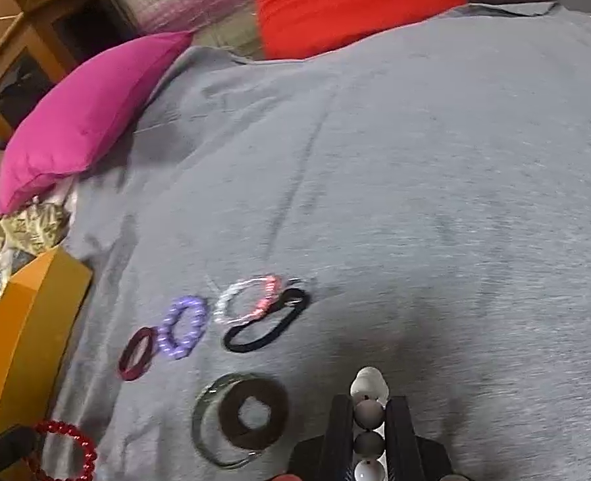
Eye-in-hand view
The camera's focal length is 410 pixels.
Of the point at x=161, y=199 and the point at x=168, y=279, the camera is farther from the point at x=161, y=199.
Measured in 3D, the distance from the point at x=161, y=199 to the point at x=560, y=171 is 45 centimetres.
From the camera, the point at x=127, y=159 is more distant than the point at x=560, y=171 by 39 centimetres.
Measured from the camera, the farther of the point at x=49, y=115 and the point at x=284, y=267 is the point at x=49, y=115.
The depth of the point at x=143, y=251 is 43 centimetres.
